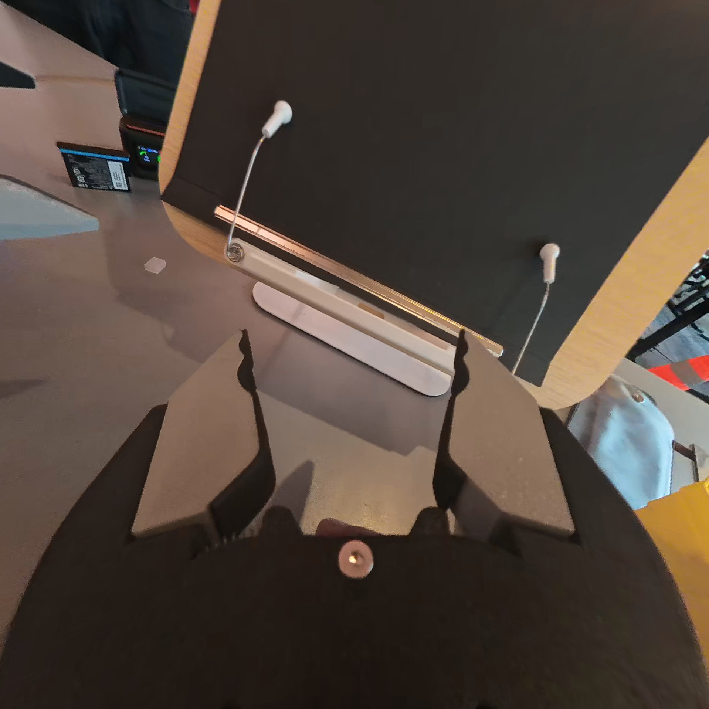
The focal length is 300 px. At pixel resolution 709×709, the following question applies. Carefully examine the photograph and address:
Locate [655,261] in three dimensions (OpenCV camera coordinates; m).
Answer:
(0.192, -0.059, 0.190)

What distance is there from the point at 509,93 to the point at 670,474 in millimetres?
416

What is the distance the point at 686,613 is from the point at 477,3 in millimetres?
265

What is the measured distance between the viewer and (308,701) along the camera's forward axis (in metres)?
0.037

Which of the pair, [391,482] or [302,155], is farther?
[391,482]

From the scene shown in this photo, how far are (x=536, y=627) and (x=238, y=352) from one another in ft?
0.339

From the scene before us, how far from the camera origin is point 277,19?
6.81 inches

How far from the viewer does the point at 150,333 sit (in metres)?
0.238

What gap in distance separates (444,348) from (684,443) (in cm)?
44.5

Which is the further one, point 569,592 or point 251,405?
point 251,405

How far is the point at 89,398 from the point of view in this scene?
194mm

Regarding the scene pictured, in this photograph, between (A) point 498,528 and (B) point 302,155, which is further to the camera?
(B) point 302,155

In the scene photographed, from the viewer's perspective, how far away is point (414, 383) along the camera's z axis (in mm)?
295

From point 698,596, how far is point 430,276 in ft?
0.808

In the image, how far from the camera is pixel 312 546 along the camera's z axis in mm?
51

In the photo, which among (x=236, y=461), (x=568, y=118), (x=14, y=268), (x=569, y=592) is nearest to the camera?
(x=569, y=592)

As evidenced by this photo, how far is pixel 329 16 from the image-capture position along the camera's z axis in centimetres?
17.1

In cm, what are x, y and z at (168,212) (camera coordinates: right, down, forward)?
(-12.9, -9.8, 20.7)

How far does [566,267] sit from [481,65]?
0.129m

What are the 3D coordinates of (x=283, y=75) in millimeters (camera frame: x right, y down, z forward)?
(-42, -167, 179)

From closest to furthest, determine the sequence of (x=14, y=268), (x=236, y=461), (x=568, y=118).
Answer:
(x=236, y=461), (x=568, y=118), (x=14, y=268)

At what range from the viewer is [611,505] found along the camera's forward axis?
0.202ft

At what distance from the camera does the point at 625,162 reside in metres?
0.178
